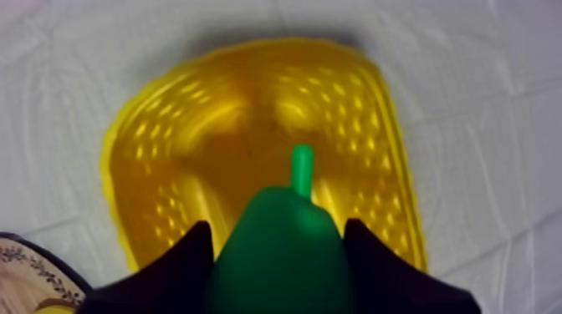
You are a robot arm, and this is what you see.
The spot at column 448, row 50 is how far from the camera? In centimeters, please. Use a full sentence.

The scene depth at the spot at column 448, row 50 is 30 centimetres.

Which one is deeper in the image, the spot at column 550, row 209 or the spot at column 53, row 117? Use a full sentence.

Comparing the spot at column 53, row 117 with the spot at column 550, row 209, the object at greater depth is the spot at column 550, row 209.

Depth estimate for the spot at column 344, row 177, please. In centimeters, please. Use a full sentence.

From where the picture was taken, the spot at column 344, row 177 is about 27 centimetres away.

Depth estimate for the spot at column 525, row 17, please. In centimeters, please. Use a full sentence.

The spot at column 525, row 17 is at a depth of 31 centimetres.

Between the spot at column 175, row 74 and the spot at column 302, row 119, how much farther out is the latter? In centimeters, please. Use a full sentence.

In this image, the spot at column 302, row 119 is behind the spot at column 175, row 74 by roughly 11 centimetres.

